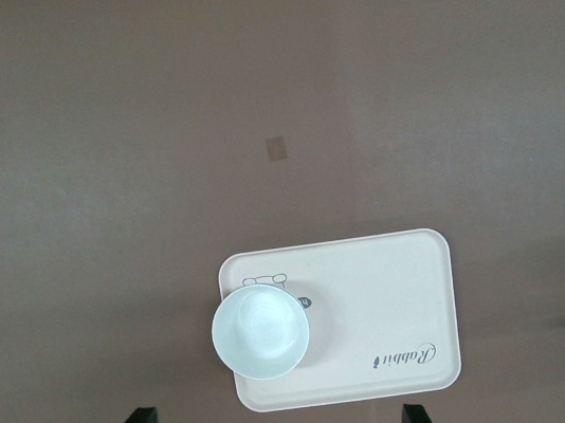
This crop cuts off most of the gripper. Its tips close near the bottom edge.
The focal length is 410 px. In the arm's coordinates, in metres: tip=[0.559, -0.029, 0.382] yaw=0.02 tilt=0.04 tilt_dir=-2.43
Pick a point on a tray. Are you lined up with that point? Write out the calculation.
Tray: at (376, 296)
Going straight down, the gripper lands at: (309, 272)
Offset right in the picture ≈ 0.087 m
Offset up in the picture ≈ -0.034 m
Picture right, in the arm's axes = (cos(yaw), sin(yaw)) = (cos(0.02), sin(0.02)) = (1.000, 0.020)
Picture up, in the arm's axes = (-sin(yaw), cos(yaw)) = (-0.020, 1.000)
Move = offset right × picture right + offset up × picture up = 0.087 × (1.000, 0.020) + (-0.034) × (-0.020, 1.000) = (0.088, -0.032) m
New position = tip + move = (0.559, -0.029) + (0.088, -0.032) = (0.647, -0.061) m
Distance to move = √(0.088² + (-0.032)²) = 0.094 m
Lined up (within 0.02 m)? 0.094 ≥ 0.02, so no
